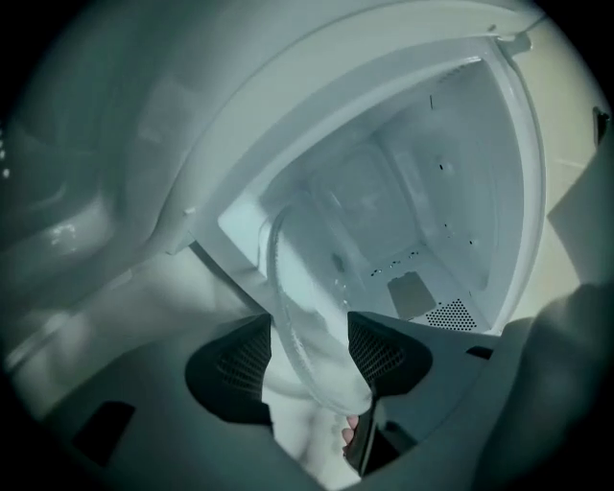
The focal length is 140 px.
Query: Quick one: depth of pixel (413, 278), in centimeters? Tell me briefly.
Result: About 25.5 cm from the camera.
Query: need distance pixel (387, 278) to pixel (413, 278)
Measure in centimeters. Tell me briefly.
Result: Around 5.8 cm, point to point.
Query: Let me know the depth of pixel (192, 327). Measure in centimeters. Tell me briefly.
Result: About 7.9 cm from the camera.
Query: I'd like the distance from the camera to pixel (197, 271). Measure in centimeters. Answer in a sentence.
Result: Its depth is about 9.5 cm.
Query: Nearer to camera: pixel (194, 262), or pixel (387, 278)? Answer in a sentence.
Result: That would be pixel (194, 262).
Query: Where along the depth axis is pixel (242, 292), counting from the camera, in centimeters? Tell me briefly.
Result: Roughly 11.9 cm from the viewpoint.
